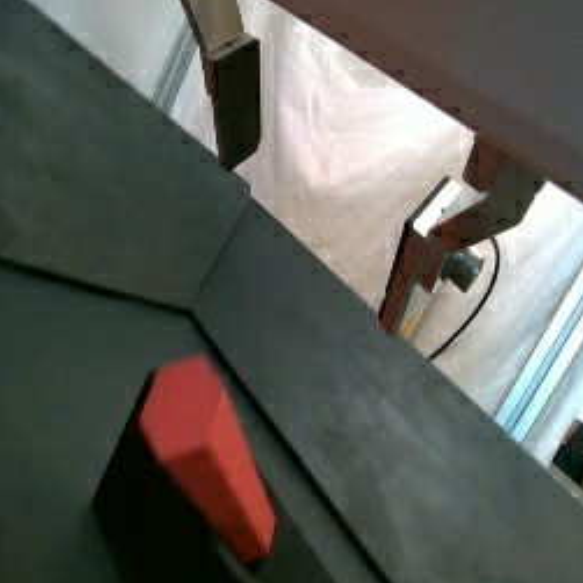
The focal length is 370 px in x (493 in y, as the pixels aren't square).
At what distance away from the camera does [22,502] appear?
0.187 meters

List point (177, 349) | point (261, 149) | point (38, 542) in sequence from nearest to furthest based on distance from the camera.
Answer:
1. point (38, 542)
2. point (177, 349)
3. point (261, 149)

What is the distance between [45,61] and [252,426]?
1.180 feet

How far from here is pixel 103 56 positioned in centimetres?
88.0

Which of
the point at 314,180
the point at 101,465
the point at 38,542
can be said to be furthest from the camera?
the point at 314,180

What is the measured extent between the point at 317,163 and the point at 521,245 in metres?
0.354

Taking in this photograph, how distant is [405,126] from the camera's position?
2.042 feet

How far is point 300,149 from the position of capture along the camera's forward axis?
0.714m

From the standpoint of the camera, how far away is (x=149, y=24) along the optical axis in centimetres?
93.5

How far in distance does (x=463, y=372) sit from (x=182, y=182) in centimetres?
45.9

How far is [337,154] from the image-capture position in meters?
0.675

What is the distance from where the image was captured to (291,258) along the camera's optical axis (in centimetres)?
56.8

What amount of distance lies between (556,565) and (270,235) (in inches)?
18.18

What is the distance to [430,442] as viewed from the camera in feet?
1.344

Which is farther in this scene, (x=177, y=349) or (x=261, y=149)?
(x=261, y=149)

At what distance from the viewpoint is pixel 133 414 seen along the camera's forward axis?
0.204 metres

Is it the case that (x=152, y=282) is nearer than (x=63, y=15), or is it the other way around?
(x=152, y=282)

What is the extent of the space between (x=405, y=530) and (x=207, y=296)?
1.095 ft

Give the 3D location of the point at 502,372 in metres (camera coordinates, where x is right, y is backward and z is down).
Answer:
(0.297, -0.512, 0.086)

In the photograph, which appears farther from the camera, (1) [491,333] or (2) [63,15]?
(2) [63,15]

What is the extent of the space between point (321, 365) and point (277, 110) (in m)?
0.465

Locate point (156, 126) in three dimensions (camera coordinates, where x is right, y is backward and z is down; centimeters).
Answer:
(-18.1, -48.5, -16.6)

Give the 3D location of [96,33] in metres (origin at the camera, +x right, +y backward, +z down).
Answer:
(-0.464, -0.853, -0.461)
